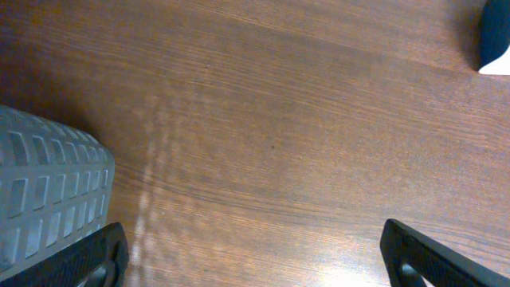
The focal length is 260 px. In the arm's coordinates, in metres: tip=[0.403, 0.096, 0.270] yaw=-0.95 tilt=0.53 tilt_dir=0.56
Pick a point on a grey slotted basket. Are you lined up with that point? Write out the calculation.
Grey slotted basket: pixel (57, 166)
Spot straight below the gripper: (248, 181)
Gap right in the image ≈ -0.169 m
Gap up in the image ≈ 0.022 m
Image right, in the arm's axes = (cos(yaw), sin(yaw)) = (cos(-0.95), sin(-0.95)) = (0.582, -0.813)
Image up, in the arm's axes = (-sin(yaw), cos(yaw)) = (0.813, 0.582)
Move = gap right · image right + gap up · image up = -0.169 · (0.582, -0.813) + 0.022 · (0.813, 0.582) = (-0.080, 0.150) m
Goal = tip + move = (0.403, 0.096) + (-0.080, 0.150) = (0.323, 0.246) m
Distance to move = √((-0.080)² + 0.150²) = 0.170 m
Lined up (within 0.02 m)? 0.170 ≥ 0.02, so no
